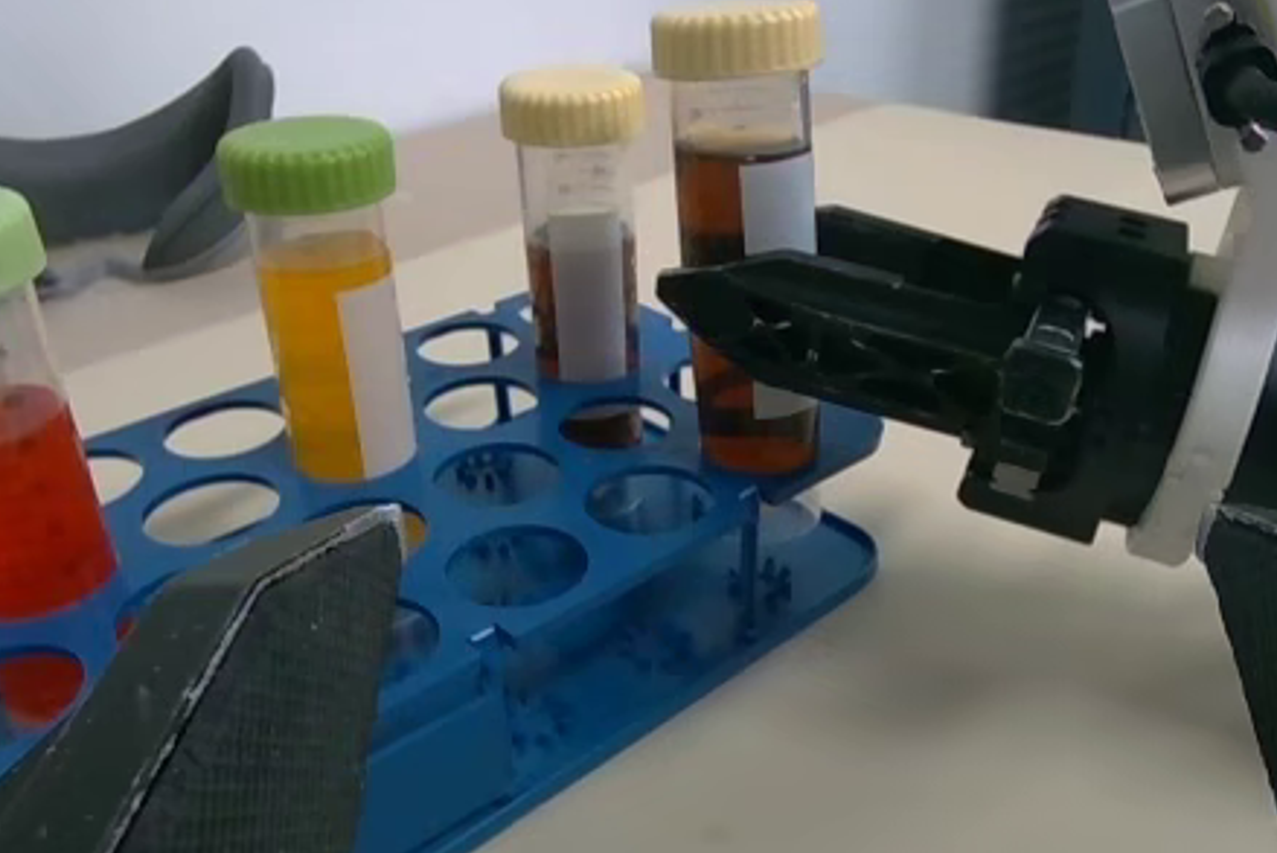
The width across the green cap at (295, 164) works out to 3.3 centimetres.
